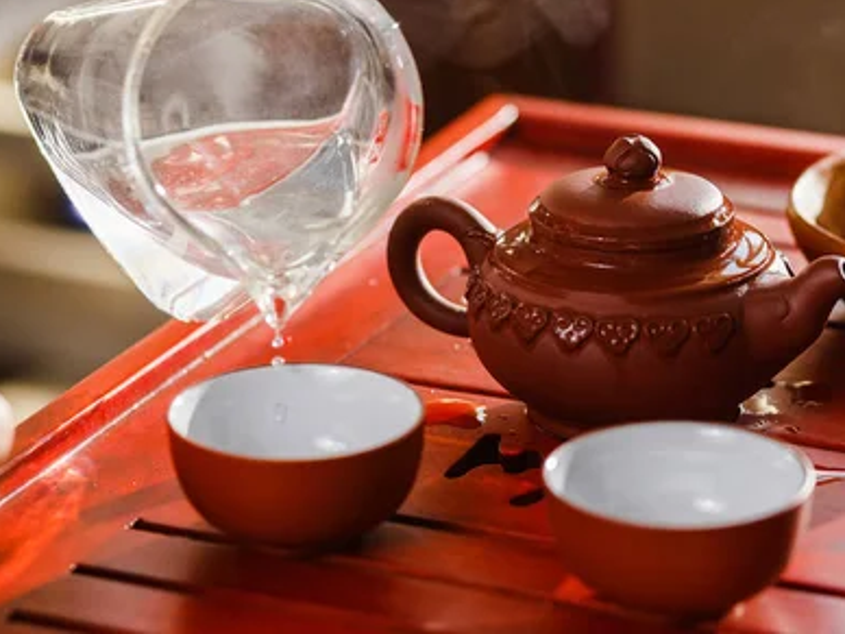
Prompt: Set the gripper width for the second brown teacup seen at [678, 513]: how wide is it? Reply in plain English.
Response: That'd be about 6.2 cm.

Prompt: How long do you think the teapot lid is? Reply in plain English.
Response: I'd say 5.2 cm.

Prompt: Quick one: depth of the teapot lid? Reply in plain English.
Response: I'd say 87.7 cm.

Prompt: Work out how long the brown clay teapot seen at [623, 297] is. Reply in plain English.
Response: around 11.5 cm

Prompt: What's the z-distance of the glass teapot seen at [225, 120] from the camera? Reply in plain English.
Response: 93.5 cm or so.

